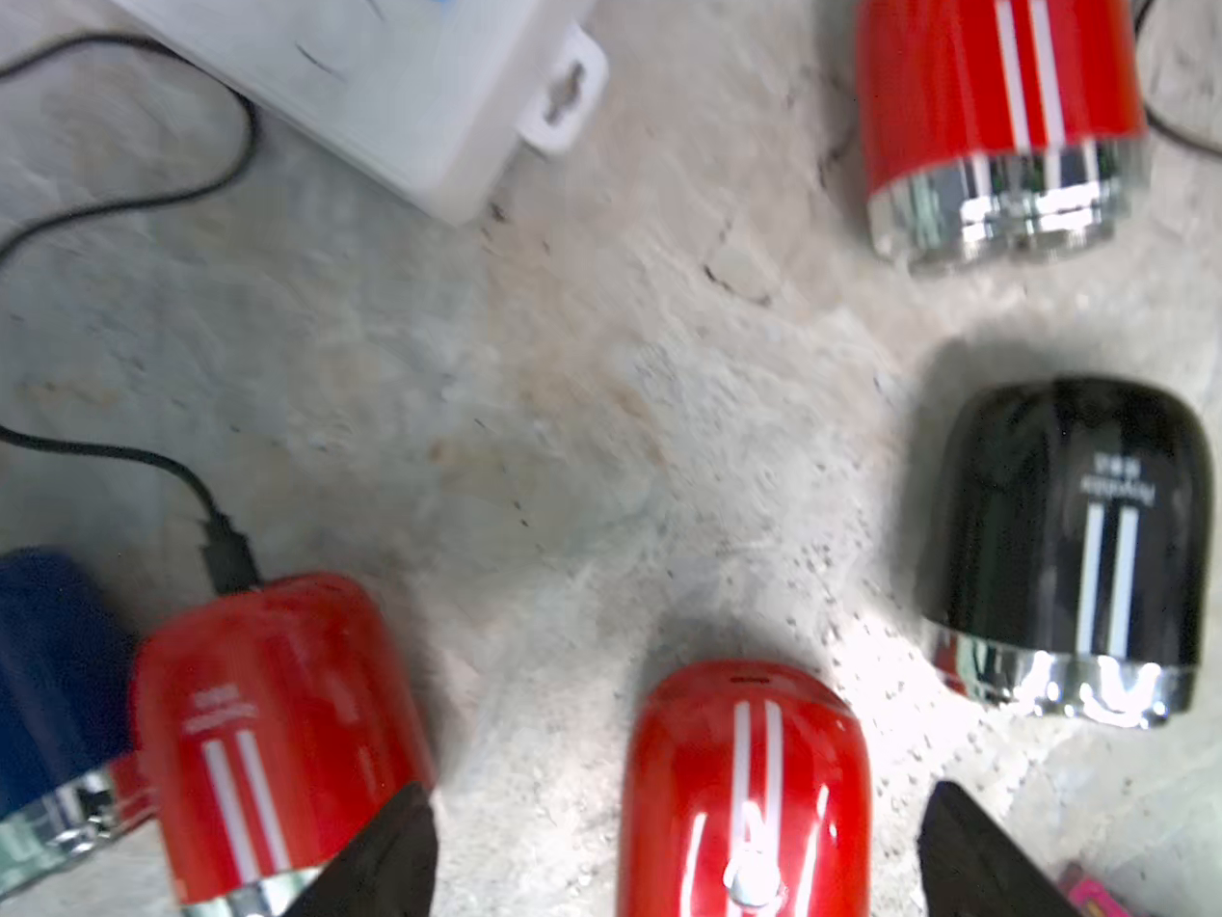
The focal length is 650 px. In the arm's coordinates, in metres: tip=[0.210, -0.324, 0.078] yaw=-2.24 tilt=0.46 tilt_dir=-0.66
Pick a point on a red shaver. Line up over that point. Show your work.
Red shaver: pixel (749, 801)
Spot straight below the gripper: (677, 665)
Offset right in the image ≈ 0.015 m
Offset up in the image ≈ -0.021 m
Image right, in the arm's axes = (cos(yaw), sin(yaw)) = (cos(-2.24), sin(-2.24)) = (-0.620, -0.784)
Image up, in the arm's axes = (-sin(yaw), cos(yaw)) = (0.784, -0.620)
Move = offset right * image right + offset up * image up = 0.015 * (-0.620, -0.784) + (-0.021) * (0.784, -0.620) = (-0.026, 0.001) m
Target = tip + move = (0.210, -0.324) + (-0.026, 0.001) = (0.184, -0.323) m
Distance to move = sqrt((-0.026)^2 + 0.001^2) = 0.026 m
Already lined up (within 0.02 m)? 0.026 >= 0.02, so no
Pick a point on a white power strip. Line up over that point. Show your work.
White power strip: pixel (421, 82)
Spot straight below the gripper: (677, 665)
Offset right in the image ≈ -0.052 m
Offset up in the image ≈ 0.117 m
Image right, in the arm's axes = (cos(yaw), sin(yaw)) = (cos(-2.24), sin(-2.24)) = (-0.620, -0.784)
Image up, in the arm's axes = (-sin(yaw), cos(yaw)) = (0.784, -0.620)
Move = offset right * image right + offset up * image up = -0.052 * (-0.620, -0.784) + 0.117 * (0.784, -0.620) = (0.124, -0.032) m
Target = tip + move = (0.210, -0.324) + (0.124, -0.032) = (0.334, -0.356) m
Distance to move = sqrt(0.124^2 + (-0.032)^2) = 0.128 m
Already lined up (within 0.02 m)? 0.128 >= 0.02, so no
